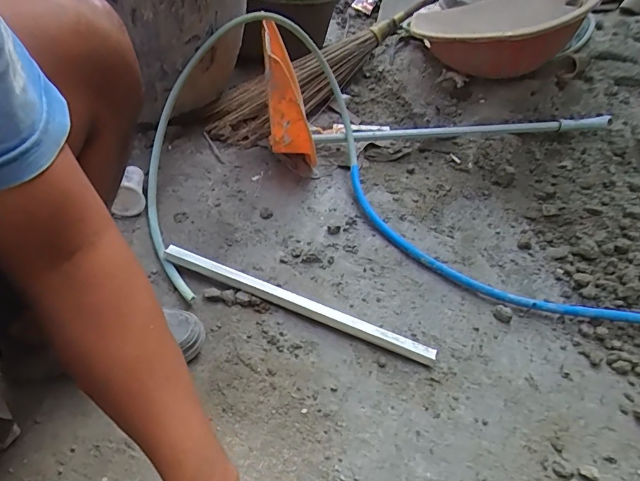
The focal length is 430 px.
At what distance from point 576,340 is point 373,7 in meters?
1.813

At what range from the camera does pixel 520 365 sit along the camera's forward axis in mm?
719

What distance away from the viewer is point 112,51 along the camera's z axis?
37.1 centimetres

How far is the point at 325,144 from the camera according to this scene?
3.506 ft

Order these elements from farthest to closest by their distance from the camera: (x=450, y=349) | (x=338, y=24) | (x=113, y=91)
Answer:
(x=338, y=24) > (x=450, y=349) > (x=113, y=91)

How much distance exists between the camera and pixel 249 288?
731 mm

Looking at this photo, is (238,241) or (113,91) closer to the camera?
(113,91)

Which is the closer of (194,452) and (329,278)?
(194,452)

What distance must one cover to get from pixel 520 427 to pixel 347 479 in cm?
28.0

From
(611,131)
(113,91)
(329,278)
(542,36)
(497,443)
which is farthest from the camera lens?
(611,131)

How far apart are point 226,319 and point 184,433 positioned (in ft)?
1.269

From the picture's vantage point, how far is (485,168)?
105.8 centimetres

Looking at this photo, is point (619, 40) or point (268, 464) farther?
point (619, 40)

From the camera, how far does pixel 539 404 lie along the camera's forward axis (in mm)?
667

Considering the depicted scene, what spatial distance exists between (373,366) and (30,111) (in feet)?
1.868

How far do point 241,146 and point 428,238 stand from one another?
50.0cm

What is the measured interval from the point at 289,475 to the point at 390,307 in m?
0.331

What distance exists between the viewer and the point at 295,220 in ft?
2.956

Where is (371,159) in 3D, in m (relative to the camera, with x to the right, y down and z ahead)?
(0.127, -0.200, 1.065)

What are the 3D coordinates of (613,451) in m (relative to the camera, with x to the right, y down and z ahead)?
(0.426, 0.306, 0.623)

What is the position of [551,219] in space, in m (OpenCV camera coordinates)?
(0.524, -0.047, 0.975)

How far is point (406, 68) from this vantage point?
1.202 metres

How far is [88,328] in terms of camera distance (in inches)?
12.20
